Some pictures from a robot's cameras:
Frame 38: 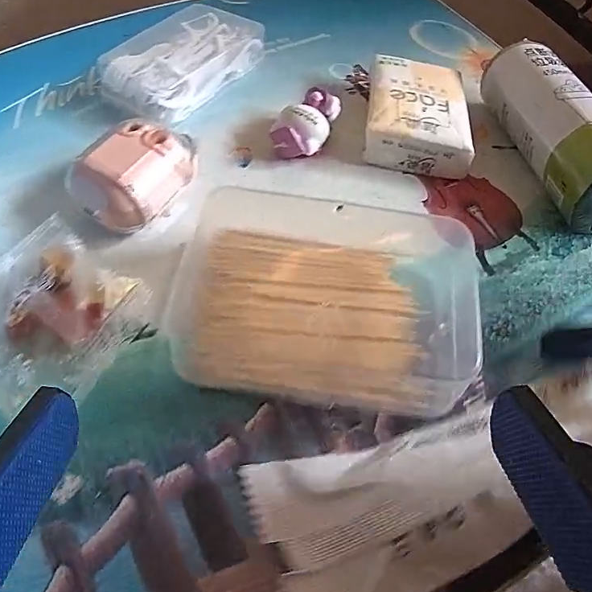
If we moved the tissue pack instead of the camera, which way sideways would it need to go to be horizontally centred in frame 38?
Left
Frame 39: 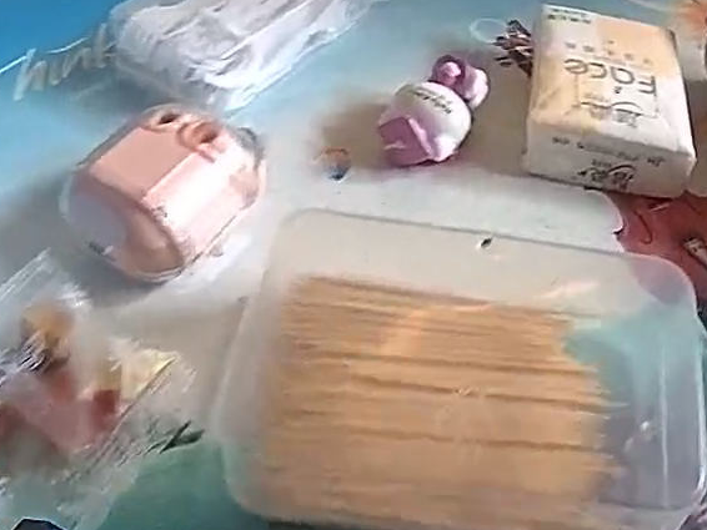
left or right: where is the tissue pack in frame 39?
Right
